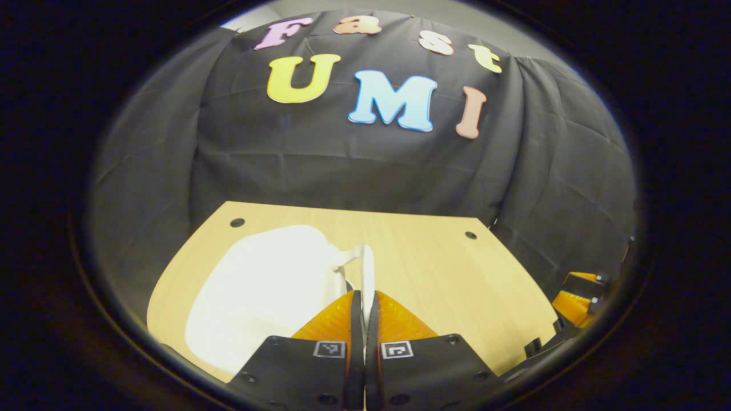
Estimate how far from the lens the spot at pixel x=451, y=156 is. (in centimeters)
89.1

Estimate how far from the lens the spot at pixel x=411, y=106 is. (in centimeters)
79.2

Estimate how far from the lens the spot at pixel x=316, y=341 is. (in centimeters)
6.8

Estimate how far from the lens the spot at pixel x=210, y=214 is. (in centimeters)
98.1

